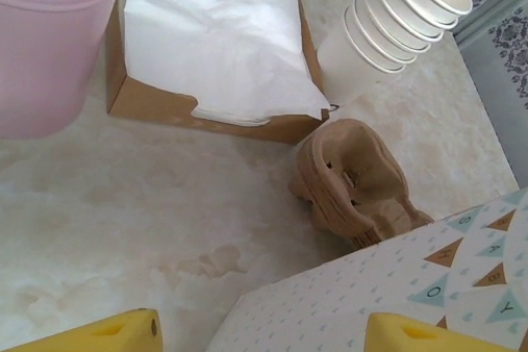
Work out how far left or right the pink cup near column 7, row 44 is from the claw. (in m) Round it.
0.14 m left
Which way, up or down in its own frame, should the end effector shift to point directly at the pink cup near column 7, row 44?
up
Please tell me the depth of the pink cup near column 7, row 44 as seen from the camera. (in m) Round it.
0.22 m
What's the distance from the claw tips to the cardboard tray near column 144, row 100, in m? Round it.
0.28 m
